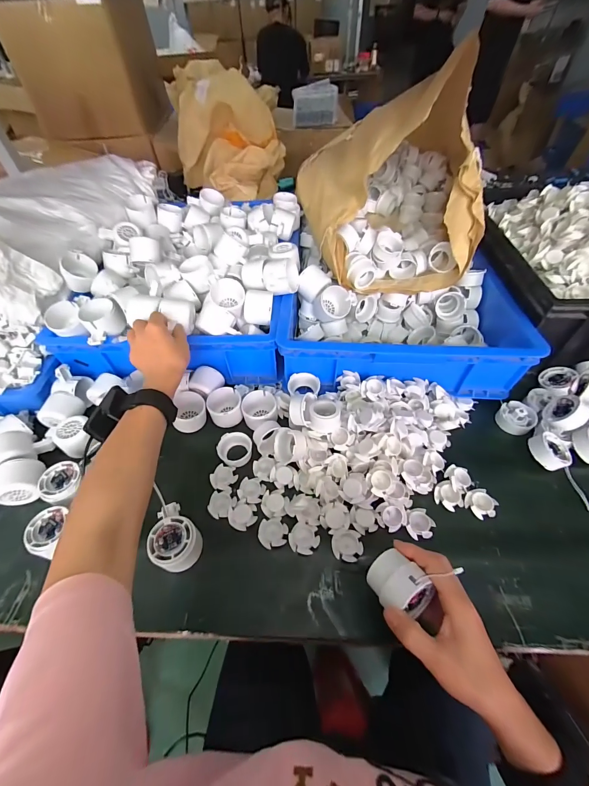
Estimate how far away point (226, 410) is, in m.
0.54
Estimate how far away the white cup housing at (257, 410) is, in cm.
54.8
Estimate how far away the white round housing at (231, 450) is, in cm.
51.3
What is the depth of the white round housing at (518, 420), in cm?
53.0
